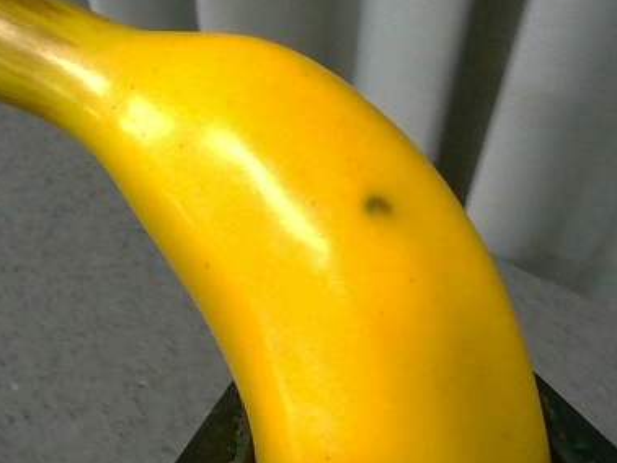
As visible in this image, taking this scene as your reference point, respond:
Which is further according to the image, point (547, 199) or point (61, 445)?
point (547, 199)

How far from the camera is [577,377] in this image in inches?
12.65

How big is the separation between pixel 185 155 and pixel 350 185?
0.068ft

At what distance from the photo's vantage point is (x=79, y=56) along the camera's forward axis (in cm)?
9.0

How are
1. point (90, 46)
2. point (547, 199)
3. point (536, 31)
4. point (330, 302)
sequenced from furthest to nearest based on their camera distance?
point (547, 199)
point (536, 31)
point (90, 46)
point (330, 302)

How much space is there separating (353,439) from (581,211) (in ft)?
1.078

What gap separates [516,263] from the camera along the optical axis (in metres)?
0.377

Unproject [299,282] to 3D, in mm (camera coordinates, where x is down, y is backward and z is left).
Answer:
(6, -71, 1)

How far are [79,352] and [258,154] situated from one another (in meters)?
0.278

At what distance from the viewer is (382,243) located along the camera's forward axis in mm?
72

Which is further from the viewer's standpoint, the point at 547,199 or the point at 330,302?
the point at 547,199

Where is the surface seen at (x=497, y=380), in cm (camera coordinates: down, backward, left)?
(1.7, -7.2, -2.1)

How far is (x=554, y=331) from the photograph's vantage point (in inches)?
13.37

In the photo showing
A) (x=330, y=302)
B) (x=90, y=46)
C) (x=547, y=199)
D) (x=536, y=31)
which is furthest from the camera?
(x=547, y=199)

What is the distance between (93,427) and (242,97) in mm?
258

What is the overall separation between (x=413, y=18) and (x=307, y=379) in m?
0.261

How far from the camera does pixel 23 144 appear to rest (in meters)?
0.426

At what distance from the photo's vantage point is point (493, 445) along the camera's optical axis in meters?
0.069

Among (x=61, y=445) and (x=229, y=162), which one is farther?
(x=61, y=445)

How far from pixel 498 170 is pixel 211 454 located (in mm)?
290

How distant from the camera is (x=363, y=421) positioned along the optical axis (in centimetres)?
6.7

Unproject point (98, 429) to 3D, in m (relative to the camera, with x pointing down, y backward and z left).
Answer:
(0.091, -0.296, 0.096)

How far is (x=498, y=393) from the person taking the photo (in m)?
0.072
